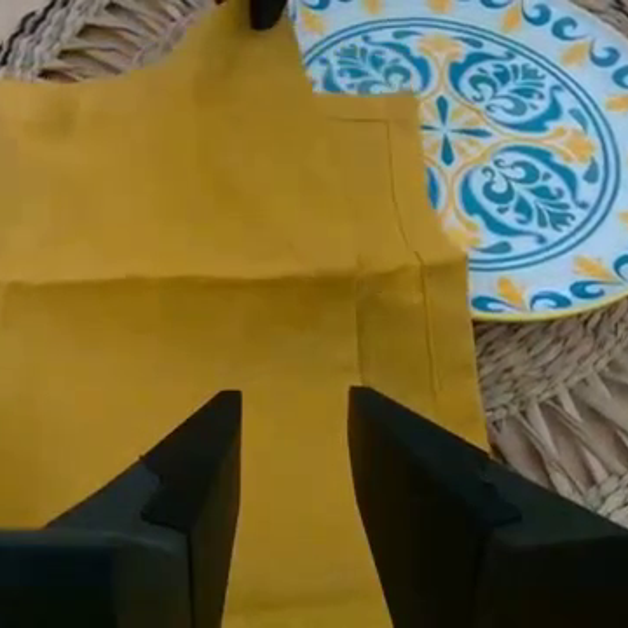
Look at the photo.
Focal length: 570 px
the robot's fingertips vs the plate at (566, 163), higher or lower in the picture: lower
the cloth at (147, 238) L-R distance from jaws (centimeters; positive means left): 4.8
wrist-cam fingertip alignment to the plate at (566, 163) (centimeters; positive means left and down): [-12.7, -3.6]
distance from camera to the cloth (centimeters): 21.4
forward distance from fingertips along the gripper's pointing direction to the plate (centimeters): 15.4
